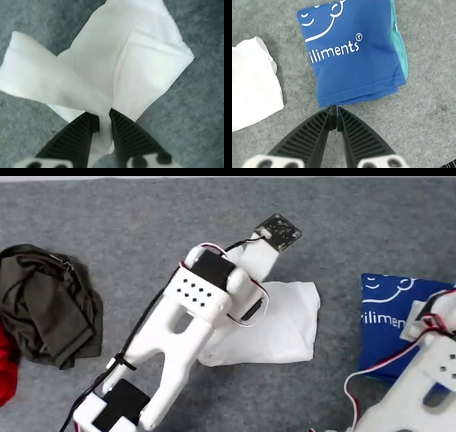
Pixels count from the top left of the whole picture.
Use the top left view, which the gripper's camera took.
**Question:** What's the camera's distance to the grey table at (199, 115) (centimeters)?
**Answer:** 22.2

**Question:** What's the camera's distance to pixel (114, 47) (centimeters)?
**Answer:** 17.7

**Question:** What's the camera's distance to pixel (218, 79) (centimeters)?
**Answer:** 21.5

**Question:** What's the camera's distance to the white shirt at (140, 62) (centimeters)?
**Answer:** 17.7

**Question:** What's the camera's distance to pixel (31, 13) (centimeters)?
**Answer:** 22.1

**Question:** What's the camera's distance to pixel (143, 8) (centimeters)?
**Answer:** 20.3

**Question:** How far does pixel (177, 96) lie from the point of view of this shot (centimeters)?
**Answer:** 22.1

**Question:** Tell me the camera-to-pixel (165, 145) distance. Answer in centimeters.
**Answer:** 22.9

